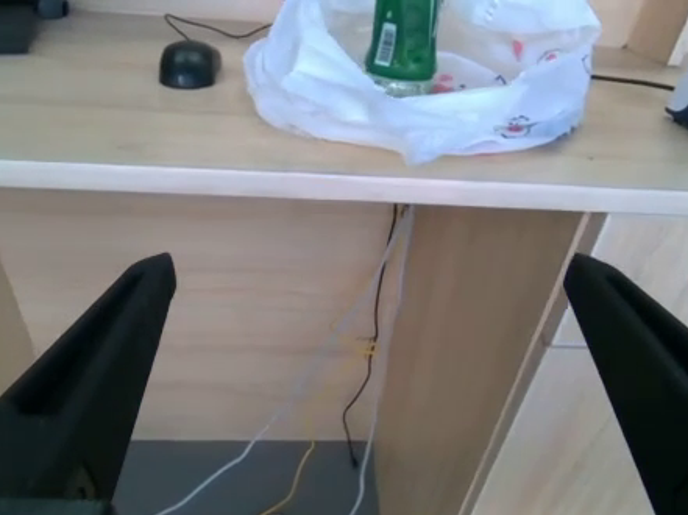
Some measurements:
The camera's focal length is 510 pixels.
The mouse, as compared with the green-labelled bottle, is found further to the left in the image.
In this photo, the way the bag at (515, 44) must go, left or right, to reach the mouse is left.
